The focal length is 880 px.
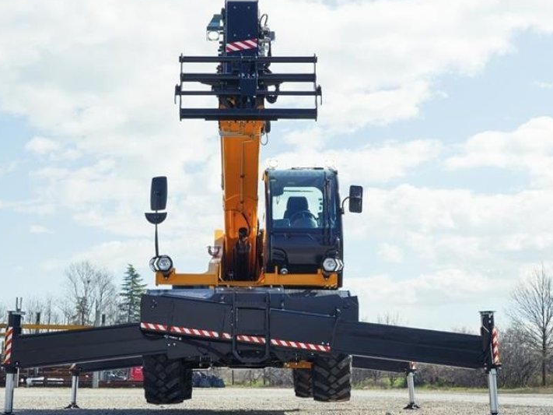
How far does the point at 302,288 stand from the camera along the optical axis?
13.1 meters

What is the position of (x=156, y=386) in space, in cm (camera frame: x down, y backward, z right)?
(252, -1240, -169)

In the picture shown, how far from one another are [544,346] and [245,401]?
27100mm

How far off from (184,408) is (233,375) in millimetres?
30103

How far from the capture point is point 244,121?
41.8 feet

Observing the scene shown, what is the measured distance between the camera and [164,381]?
12.4m

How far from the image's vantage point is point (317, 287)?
13.0 metres

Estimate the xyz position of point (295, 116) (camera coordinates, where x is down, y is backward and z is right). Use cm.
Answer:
(-127, -1233, 27)

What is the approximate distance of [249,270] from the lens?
1397 centimetres

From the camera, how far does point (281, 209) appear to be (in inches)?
540

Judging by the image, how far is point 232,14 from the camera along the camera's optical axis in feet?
42.7

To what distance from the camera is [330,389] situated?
39.7 ft

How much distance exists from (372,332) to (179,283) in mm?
3219

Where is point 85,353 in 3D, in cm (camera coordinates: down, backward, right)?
(192, -1159, -251)

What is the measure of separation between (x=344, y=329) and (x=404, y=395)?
16.5 metres

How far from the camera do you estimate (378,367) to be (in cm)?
1522

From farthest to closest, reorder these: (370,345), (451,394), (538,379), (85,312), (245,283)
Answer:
(85,312), (538,379), (451,394), (245,283), (370,345)

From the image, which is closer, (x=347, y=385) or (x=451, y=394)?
(x=347, y=385)

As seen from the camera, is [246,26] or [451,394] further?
[451,394]

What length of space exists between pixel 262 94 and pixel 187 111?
1083 mm

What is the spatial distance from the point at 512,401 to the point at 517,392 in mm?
11948

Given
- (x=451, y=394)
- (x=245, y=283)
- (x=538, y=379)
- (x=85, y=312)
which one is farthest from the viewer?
(x=85, y=312)

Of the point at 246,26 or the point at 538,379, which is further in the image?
the point at 538,379
